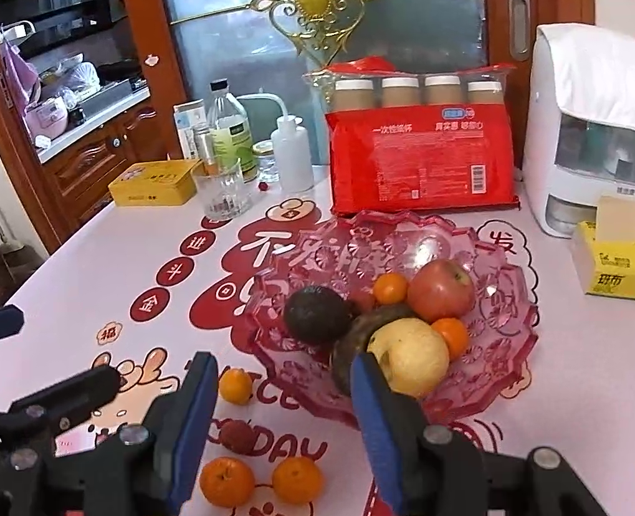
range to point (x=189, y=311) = 448 mm
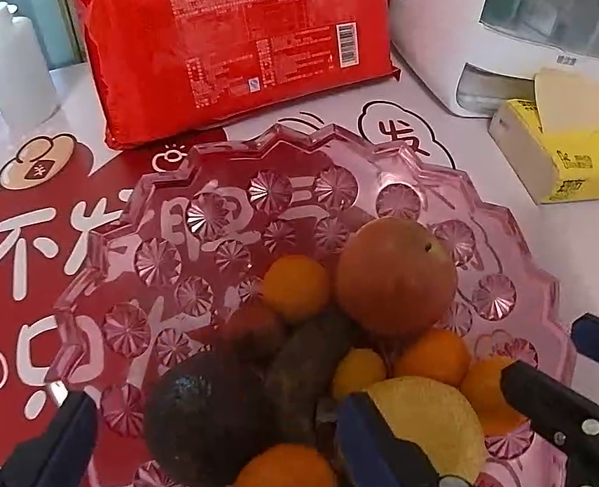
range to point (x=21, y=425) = 202 mm
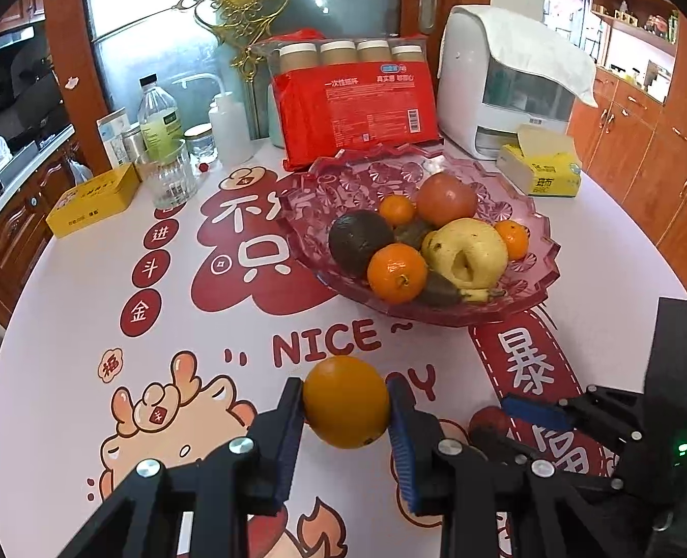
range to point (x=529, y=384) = 232 mm
